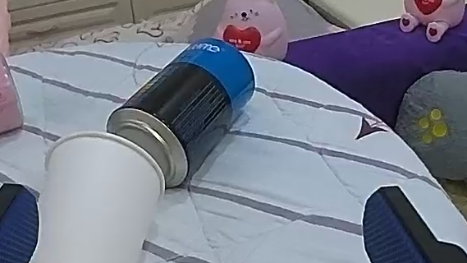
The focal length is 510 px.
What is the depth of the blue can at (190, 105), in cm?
35.7
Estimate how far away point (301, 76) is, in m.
0.456
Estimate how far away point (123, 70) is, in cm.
49.9
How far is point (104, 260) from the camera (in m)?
0.228
